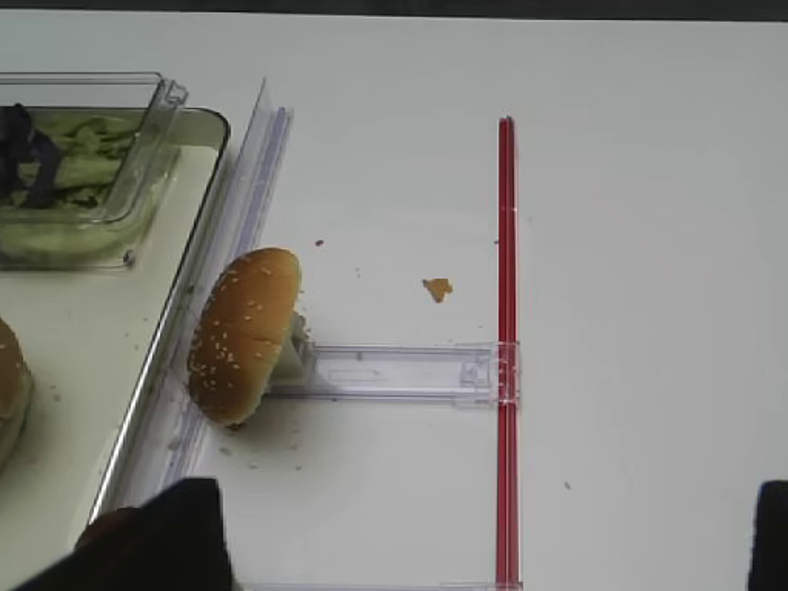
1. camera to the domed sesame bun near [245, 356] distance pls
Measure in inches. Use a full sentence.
In this image, the depth of the domed sesame bun near [245, 356] is roughly 12.9 in.
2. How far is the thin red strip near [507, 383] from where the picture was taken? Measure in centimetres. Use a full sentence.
Seen from the camera, the thin red strip near [507, 383] lies at a depth of 40.7 cm.
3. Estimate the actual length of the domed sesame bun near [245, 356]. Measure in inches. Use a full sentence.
Along its longest axis, the domed sesame bun near [245, 356] measures 3.3 in.
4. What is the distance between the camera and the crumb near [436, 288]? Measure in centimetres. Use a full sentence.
The crumb near [436, 288] sits 45.0 cm from the camera.
